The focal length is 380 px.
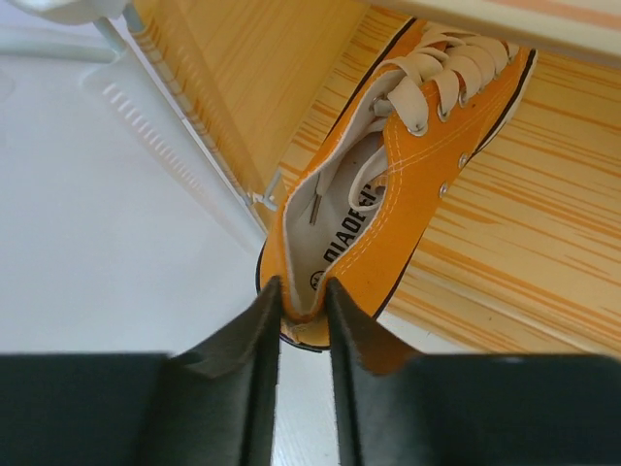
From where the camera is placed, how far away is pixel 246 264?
0.319 meters

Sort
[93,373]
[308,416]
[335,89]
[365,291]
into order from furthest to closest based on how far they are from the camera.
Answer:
[308,416], [335,89], [365,291], [93,373]

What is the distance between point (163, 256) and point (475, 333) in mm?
267

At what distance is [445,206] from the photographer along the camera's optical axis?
22.1 cm

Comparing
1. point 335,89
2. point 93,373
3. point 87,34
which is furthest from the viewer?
point 335,89

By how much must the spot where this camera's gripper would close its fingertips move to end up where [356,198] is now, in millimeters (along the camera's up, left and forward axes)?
(38, -25, 32)

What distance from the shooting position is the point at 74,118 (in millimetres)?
110

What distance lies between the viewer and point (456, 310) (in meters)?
0.335

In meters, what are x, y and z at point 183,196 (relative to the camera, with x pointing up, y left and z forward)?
(0.018, 0.058, 0.177)

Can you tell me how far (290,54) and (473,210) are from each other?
0.133 m

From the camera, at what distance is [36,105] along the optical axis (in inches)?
3.90

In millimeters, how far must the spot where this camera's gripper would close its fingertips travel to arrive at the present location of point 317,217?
40

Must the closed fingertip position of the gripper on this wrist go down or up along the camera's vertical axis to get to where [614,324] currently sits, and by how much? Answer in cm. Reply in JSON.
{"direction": "down", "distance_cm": 2.5}

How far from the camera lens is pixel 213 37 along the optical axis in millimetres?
137

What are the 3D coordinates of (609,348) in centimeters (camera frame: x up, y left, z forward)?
(-5.8, -15.2, 19.0)

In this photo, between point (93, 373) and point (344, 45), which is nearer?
point (93, 373)

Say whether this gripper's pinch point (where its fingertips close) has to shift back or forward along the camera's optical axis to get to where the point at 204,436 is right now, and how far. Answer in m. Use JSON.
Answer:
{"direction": "back", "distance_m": 0.094}

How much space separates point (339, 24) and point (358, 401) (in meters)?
0.234

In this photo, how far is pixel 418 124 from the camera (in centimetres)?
15.7

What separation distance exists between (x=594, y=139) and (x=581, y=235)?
63 mm

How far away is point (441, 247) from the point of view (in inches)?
8.40

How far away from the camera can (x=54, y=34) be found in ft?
0.295

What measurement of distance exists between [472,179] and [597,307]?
3.66 inches

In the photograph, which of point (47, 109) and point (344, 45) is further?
point (344, 45)

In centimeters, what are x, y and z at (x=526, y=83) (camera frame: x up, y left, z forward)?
(8.8, -12.9, 22.1)

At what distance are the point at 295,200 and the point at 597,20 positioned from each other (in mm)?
119
